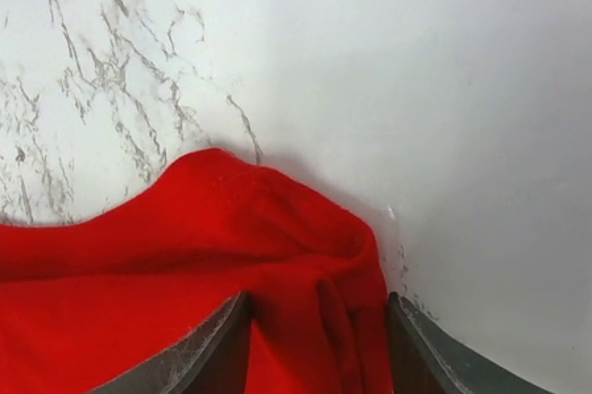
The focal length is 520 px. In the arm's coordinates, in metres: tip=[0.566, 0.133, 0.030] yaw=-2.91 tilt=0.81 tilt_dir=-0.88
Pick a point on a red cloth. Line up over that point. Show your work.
Red cloth: pixel (24, 316)
Spot straight below the gripper: (318, 310)
Gap right in the picture ≈ -0.120 m
Gap up in the picture ≈ -0.015 m
Picture right, in the arm's axes = (cos(yaw), sin(yaw)) = (cos(-2.91), sin(-2.91)) = (-0.973, -0.230)
Picture up, in the arm's axes = (-sin(yaw), cos(yaw)) = (0.230, -0.973)
Move = gap right × picture right + gap up × picture up = -0.120 × (-0.973, -0.230) + (-0.015) × (0.230, -0.973) = (0.113, 0.042) m
Target = tip + move = (0.566, 0.133) + (0.113, 0.042) = (0.679, 0.175) m
Distance to move = √(0.113² + 0.042²) = 0.121 m
Already lined up (within 0.02 m)? 0.121 ≥ 0.02, so no
